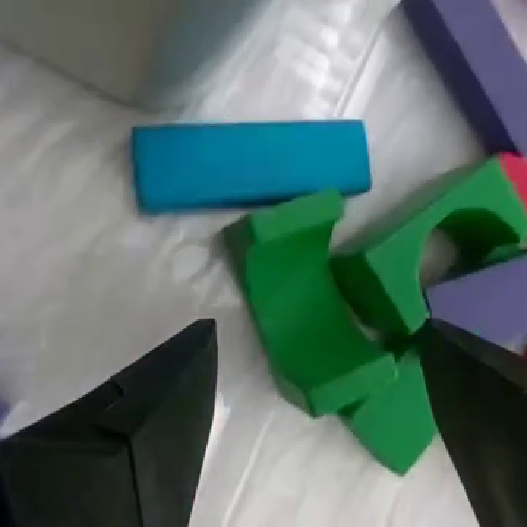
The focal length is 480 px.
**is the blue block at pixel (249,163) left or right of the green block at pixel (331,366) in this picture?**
left

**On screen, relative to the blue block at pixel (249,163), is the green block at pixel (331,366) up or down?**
down

